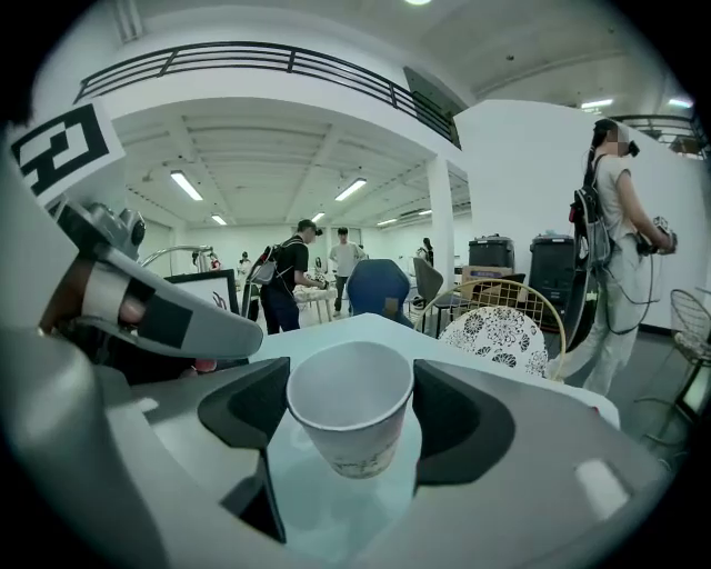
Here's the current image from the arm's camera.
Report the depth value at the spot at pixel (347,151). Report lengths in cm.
Around 229.0 centimetres.

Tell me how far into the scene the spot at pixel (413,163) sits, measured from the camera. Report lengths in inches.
Approximately 106.0 inches.

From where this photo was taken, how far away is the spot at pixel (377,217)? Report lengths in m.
It's roughly 5.249 metres from the lens.

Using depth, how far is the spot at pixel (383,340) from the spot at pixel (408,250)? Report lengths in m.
Straight line: 5.587 metres.

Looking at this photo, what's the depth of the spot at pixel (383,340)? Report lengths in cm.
37.0 centimetres from the camera.

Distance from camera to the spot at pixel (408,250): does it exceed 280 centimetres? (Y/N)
Y

